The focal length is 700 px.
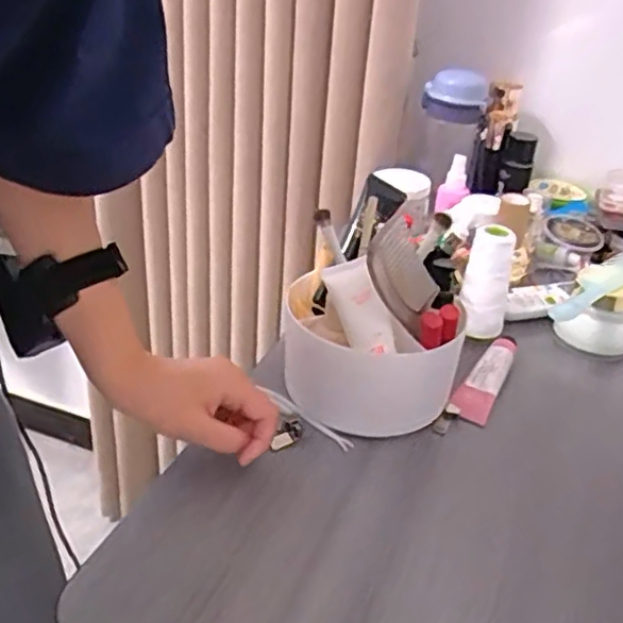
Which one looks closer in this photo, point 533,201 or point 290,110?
point 533,201

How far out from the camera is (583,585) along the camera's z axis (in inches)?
17.20

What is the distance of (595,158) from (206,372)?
0.640 m

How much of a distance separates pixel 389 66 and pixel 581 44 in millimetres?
242

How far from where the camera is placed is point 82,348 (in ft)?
1.527

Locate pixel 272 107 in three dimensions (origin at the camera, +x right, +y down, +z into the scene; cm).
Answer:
(-4.9, -26.0, 91.3)

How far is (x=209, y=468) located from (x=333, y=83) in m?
0.544

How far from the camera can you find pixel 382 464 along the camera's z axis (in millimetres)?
524

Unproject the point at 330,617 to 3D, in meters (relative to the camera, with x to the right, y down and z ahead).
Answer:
(0.011, 0.181, 0.403)

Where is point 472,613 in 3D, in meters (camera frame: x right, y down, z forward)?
(0.099, 0.187, 0.417)

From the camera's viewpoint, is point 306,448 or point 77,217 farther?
point 306,448

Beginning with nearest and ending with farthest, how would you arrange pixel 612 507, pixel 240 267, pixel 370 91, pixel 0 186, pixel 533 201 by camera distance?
pixel 0 186 → pixel 612 507 → pixel 533 201 → pixel 370 91 → pixel 240 267

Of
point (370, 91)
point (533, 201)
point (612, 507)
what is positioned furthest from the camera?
point (370, 91)

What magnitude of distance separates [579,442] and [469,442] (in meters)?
0.095

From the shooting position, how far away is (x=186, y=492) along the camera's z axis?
487 mm

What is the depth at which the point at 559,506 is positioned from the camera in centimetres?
49.6

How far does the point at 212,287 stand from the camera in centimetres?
104.5

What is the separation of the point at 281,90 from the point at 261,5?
3.87 inches

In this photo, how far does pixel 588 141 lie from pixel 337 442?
57.9 centimetres

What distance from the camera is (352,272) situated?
46.5cm

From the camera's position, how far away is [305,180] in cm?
93.9

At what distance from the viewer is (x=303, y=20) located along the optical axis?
85.7 cm

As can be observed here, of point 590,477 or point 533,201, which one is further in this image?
point 533,201
